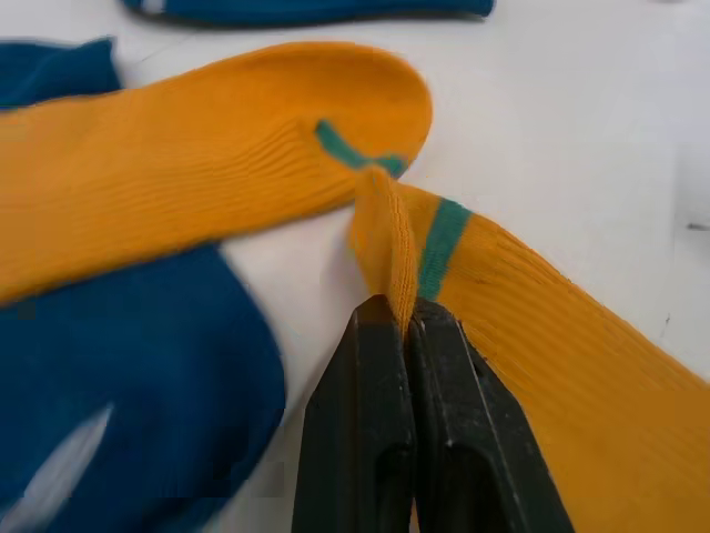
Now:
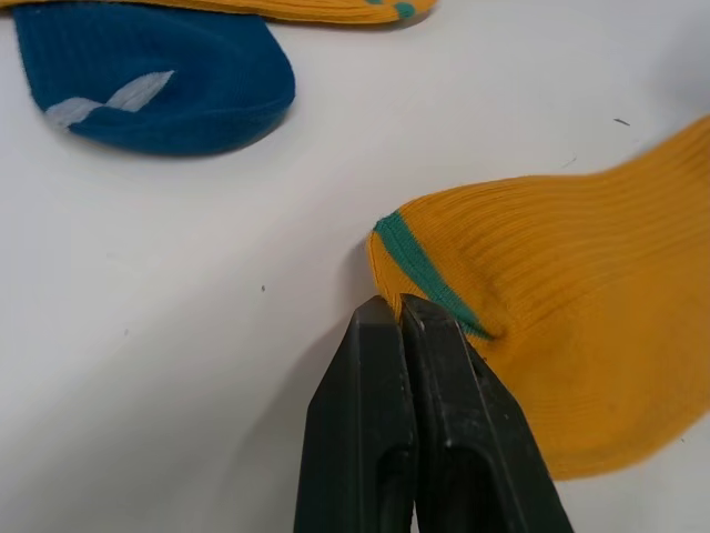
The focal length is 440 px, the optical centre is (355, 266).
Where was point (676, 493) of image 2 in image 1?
out of view
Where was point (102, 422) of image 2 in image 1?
out of view
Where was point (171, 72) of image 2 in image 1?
[104, 406]
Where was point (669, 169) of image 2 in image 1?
out of view
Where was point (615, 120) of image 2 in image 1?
[690, 227]
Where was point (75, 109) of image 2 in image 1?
out of view
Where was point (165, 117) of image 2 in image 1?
[104, 512]
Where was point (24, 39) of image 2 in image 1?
out of view
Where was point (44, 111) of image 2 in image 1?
out of view
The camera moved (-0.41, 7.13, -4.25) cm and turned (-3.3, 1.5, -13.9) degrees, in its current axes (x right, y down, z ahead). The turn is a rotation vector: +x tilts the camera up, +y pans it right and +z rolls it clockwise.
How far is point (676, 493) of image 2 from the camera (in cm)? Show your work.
In image 1: out of view, so can't triangulate
Depth by eye ≈ 10.7 cm
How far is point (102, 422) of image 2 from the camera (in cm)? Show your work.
In image 1: out of view, so can't triangulate
Depth by eye ≈ 9.3 cm
